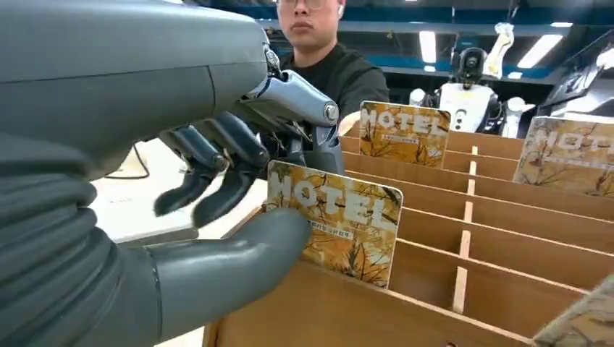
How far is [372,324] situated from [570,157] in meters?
0.148

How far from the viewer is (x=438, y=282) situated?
140 millimetres

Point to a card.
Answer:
(335, 220)

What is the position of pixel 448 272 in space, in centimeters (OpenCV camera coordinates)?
(6.1, 4.4, 13.7)

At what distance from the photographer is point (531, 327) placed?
129 millimetres

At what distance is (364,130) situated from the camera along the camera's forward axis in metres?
0.213

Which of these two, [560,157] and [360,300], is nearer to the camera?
[360,300]

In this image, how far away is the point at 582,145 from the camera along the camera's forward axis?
16.8 cm

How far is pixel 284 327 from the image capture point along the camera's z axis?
0.144 meters

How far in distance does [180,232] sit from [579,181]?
287 millimetres

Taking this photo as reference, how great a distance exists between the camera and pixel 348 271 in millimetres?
129

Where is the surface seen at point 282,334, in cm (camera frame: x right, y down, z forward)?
(-1.4, 7.5, 14.4)

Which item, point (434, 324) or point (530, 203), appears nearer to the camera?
point (434, 324)

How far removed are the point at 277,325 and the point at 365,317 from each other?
44 mm

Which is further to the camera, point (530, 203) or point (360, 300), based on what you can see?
point (530, 203)

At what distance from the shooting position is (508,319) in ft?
0.433

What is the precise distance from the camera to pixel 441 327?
114 millimetres
